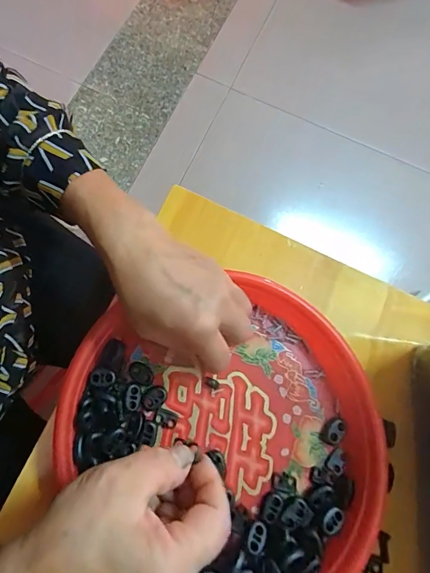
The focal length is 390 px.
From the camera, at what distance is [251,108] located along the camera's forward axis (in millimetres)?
1015

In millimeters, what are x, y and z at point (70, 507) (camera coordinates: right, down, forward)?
(-75, 108, 210)

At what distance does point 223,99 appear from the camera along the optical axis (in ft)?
3.31

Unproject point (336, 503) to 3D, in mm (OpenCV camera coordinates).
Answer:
(82, 153, 343)

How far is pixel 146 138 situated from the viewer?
91.1cm

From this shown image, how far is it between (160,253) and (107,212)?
5.0cm

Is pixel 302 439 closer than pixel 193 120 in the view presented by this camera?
Yes

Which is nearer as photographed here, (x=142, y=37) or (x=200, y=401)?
(x=200, y=401)

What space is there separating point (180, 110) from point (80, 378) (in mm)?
948

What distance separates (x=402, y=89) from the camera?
1.39 metres

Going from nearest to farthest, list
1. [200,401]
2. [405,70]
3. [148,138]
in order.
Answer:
[200,401] → [148,138] → [405,70]

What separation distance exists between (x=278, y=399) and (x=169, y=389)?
89 millimetres

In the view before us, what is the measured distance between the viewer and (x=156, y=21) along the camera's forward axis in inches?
37.88

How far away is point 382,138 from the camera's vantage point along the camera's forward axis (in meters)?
1.60

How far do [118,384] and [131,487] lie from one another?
11.2 cm

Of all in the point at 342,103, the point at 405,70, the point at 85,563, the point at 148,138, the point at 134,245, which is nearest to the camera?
the point at 85,563

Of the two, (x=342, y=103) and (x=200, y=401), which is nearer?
(x=200, y=401)

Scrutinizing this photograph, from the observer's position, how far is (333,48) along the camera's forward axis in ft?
4.34

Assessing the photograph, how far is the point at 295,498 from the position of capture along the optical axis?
0.34 m

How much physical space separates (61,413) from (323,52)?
1488 mm

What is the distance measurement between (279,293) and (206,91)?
860 millimetres

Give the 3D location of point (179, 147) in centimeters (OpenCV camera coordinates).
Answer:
(-11.3, -42.8, 112.5)

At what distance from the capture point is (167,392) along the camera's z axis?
33.6 cm
